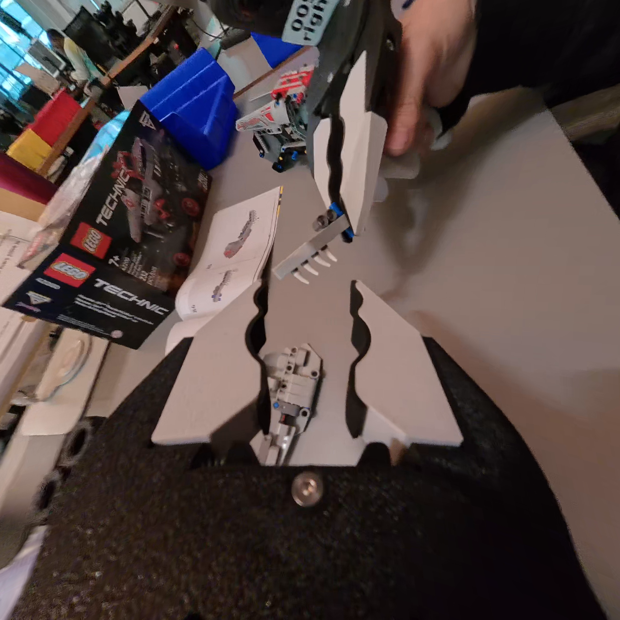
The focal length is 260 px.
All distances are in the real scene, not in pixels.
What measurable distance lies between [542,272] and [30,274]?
0.443 metres

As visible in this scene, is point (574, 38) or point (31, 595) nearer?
point (31, 595)

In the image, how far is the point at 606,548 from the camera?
0.123 metres

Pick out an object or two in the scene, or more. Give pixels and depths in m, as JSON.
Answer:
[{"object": "open instruction booklet", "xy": [234, 248], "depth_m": 0.354}, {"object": "blue bin", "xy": [194, 104], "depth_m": 0.562}, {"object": "grey lego subassembly", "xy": [293, 382], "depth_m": 0.216}, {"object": "lego box", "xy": [114, 234], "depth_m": 0.300}, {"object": "beam", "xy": [302, 255], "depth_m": 0.149}]

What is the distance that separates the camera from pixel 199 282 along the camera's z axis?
1.080 ft

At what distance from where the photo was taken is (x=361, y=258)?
256 mm

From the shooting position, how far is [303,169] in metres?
0.360

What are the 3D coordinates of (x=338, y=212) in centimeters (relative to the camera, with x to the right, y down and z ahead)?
(1.7, -6.0, 15.9)

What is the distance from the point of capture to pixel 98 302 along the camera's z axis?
0.303m

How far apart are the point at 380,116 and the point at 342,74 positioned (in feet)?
0.183

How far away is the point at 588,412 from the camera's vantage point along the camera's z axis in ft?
0.472

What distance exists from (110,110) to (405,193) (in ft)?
16.917

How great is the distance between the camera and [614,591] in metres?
0.117

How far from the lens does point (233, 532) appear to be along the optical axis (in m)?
0.044

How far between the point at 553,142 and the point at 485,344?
18.3 cm

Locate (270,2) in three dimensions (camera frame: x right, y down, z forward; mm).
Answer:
(-25, -194, 164)

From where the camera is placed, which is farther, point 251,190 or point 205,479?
point 251,190

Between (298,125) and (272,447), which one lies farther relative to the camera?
(298,125)
